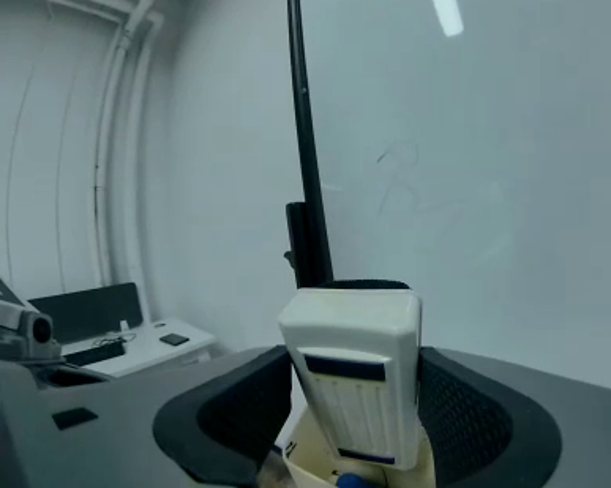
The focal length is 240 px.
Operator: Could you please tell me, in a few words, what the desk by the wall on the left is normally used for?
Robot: Working at, such as with a computer
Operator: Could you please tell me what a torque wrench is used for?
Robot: Tightening bolts to a set torque
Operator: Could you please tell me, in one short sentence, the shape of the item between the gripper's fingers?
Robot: It is a rectangular block with rounded corners.
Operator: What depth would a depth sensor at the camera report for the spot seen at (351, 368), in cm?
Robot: 7.7cm
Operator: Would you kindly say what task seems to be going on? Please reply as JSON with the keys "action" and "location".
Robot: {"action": "holding a white object in the gripper", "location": "above an open cream-coloured container"}
